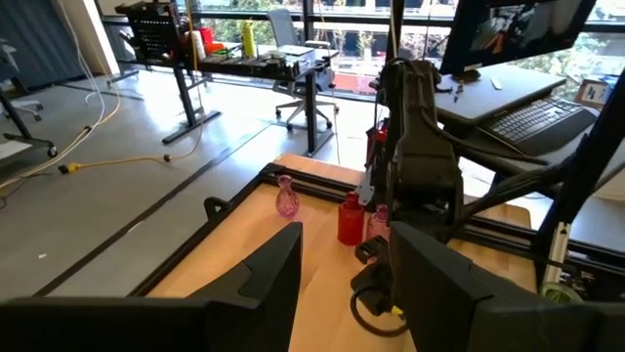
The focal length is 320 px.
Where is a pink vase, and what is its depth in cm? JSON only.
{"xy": [287, 200], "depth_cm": 80.5}
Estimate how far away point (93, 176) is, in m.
2.551
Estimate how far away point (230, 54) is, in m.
2.370
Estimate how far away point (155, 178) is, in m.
2.499
